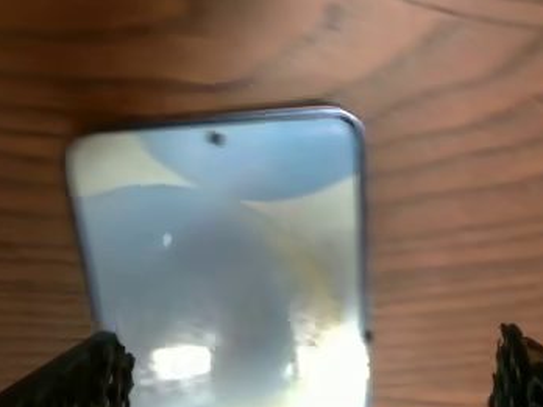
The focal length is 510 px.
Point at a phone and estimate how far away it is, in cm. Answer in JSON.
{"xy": [219, 198], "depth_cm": 13.5}
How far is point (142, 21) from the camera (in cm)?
12.6
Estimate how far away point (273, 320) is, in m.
0.149
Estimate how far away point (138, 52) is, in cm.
12.8
